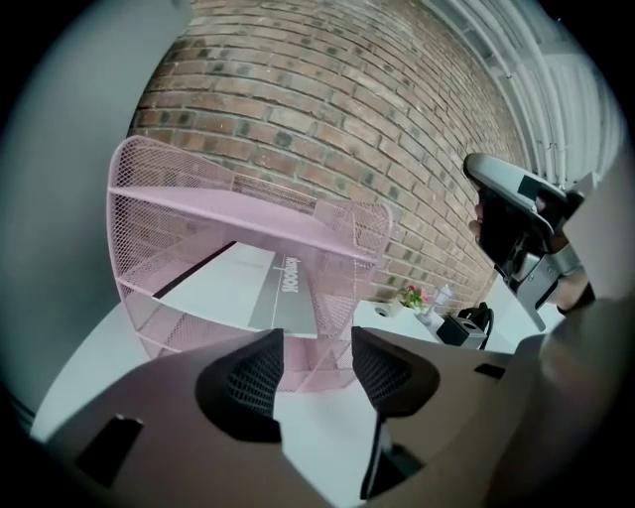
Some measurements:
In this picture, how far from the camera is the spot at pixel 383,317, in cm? 50.9
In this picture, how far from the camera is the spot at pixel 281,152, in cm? 32.9
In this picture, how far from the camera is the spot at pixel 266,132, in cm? 30.1
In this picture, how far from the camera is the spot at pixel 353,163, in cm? 37.3
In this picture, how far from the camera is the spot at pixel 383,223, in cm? 11.2
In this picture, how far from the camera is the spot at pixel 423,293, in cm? 45.9
